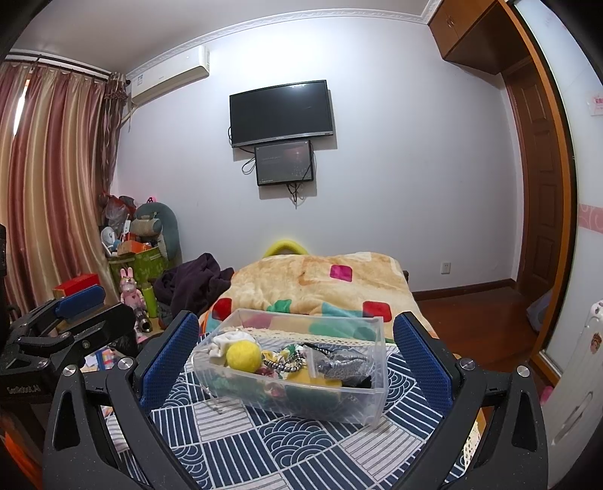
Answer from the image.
distance from camera to the green box near 139,264? -> Roughly 137.7 cm.
Of the two, the point at 172,314 and the ball near 243,356, which one is farther back? -> The more distant is the point at 172,314.
Tell me the distance between the camera and the pink bunny toy near 130,290. -> Somewhere near 96.3 cm.
Between the point at 308,400 and the point at 225,388, which is further from where the shot was taken? -> Looks like the point at 225,388.
